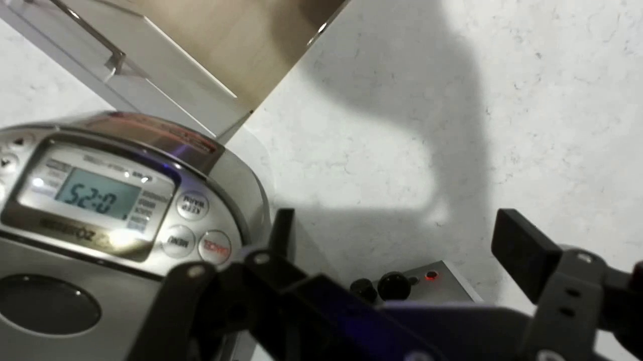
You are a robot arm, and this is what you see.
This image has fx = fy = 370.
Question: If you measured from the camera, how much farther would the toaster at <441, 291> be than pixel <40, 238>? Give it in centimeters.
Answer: The gap is 16.2cm.

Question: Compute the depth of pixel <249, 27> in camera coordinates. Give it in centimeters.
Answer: 109.0cm, roughly.

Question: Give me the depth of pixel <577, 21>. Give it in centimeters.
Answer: Around 38.4cm.

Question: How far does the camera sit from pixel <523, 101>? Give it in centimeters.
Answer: 40.5cm, roughly.

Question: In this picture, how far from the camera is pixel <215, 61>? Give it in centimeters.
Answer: Close to 110.7cm.

